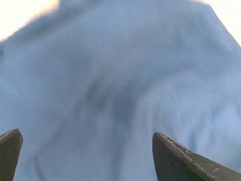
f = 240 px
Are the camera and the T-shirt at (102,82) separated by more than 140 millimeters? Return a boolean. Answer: True
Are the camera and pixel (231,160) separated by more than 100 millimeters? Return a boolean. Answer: True
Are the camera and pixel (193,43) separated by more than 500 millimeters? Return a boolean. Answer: False
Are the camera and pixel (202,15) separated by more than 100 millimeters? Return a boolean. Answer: True
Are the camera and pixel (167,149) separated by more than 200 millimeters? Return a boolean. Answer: False
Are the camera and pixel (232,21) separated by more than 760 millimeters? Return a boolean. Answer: False
